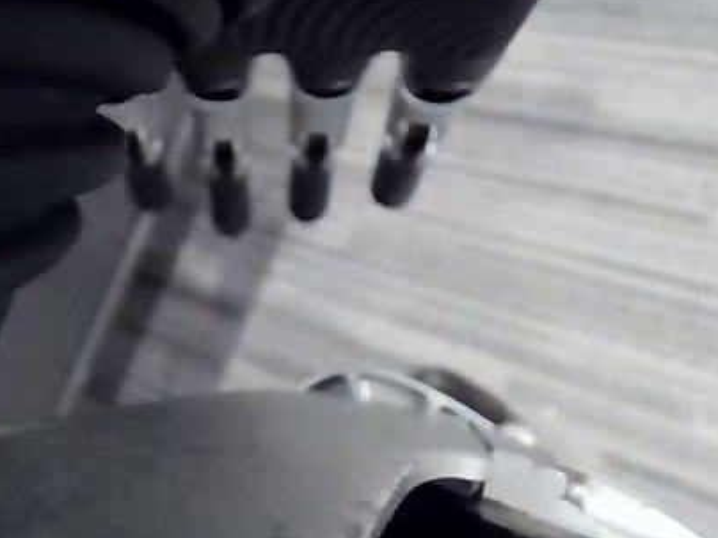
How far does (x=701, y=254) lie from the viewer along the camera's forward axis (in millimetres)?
536

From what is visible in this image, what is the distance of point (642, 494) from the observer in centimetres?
50.9

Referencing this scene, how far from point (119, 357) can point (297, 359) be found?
268 mm

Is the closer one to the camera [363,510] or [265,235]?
[363,510]

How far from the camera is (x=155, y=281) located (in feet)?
2.343

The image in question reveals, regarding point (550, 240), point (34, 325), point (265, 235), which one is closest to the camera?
point (34, 325)

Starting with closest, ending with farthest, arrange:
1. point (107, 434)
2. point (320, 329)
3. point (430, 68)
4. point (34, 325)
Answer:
point (107, 434) < point (430, 68) < point (34, 325) < point (320, 329)

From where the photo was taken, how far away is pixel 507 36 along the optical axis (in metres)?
0.108

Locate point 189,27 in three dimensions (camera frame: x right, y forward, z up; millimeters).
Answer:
(-19, 60, 28)

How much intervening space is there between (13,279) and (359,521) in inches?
2.27

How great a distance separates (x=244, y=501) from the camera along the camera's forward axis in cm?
7.4

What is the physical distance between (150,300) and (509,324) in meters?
0.457

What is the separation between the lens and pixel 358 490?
0.276 feet

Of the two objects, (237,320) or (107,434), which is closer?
(107,434)

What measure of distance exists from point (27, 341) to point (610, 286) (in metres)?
0.516

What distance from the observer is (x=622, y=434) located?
52.2cm

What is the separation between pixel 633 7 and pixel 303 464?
661mm

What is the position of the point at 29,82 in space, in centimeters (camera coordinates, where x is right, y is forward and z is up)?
(-3.0, 4.6, 1.7)

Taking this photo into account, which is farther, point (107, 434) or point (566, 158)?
point (566, 158)

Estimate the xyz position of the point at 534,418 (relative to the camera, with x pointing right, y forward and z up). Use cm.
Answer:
(16.5, 54.3, -14.3)

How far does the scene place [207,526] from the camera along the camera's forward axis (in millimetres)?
71

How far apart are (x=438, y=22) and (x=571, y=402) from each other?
51.2cm

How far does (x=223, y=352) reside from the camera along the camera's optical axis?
65.8 cm
